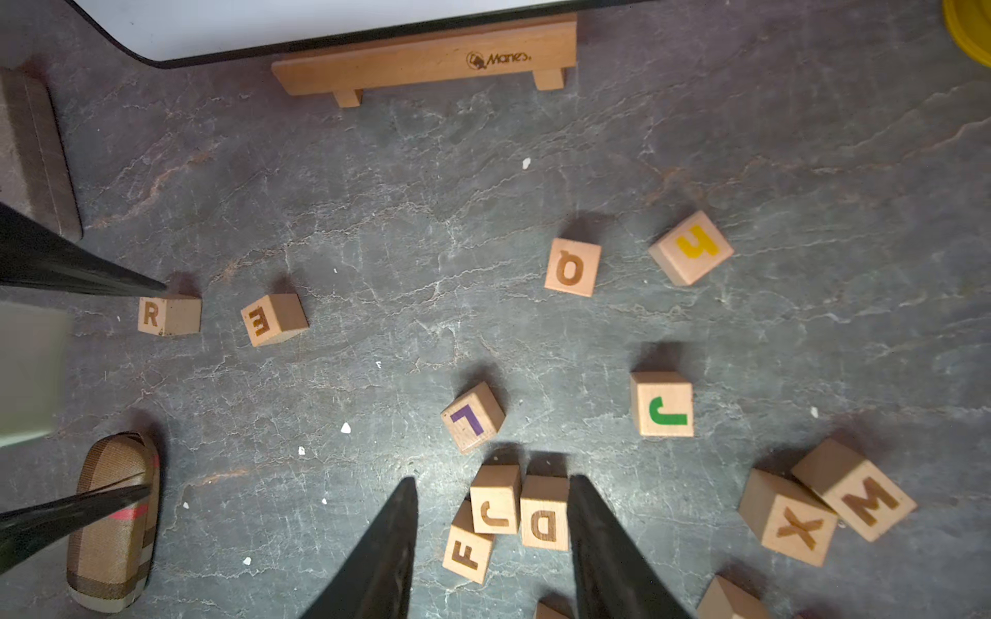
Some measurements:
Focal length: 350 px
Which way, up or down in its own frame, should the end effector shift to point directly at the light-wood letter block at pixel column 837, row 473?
down
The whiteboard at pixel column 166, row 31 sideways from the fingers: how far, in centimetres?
21.6 cm left
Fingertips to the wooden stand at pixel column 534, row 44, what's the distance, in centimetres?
20.5 cm
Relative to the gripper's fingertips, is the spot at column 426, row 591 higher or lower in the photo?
lower
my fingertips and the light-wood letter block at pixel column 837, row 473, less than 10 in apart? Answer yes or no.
yes
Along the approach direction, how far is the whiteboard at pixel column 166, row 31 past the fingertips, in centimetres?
21.5 cm
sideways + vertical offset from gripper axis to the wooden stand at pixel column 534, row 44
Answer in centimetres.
2.3 cm right, then 12.1 cm up
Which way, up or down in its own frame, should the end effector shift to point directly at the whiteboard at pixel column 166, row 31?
up
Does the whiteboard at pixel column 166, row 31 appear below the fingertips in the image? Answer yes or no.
no
